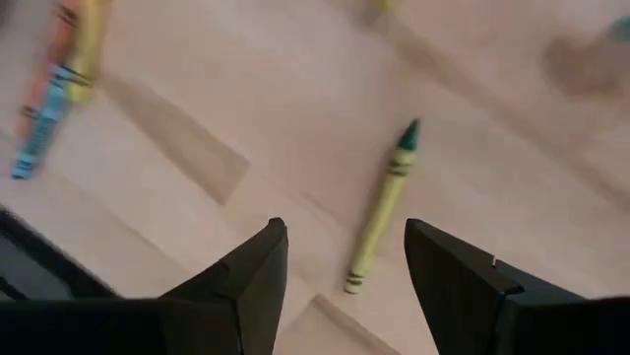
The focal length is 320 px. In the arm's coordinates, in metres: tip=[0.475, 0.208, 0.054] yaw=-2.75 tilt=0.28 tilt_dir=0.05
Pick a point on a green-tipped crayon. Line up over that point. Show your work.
Green-tipped crayon: pixel (381, 209)
Going straight down, the gripper lands at: (370, 187)
Offset right in the picture ≈ 0.006 m
Offset up in the picture ≈ -0.012 m
Picture right, in the arm's axes = (cos(yaw), sin(yaw)) = (cos(-2.75), sin(-2.75)) = (-0.924, -0.382)
Picture up, in the arm's axes = (-sin(yaw), cos(yaw)) = (0.382, -0.924)
Move = offset right × picture right + offset up × picture up = 0.006 × (-0.924, -0.382) + (-0.012) × (0.382, -0.924) = (-0.010, 0.009) m
New position = tip + move = (0.475, 0.208) + (-0.010, 0.009) = (0.465, 0.217) m
Distance to move = √((-0.010)² + 0.009²) = 0.013 m
Lined up to begin with (within 0.02 m)? 0.013 < 0.02, so yes
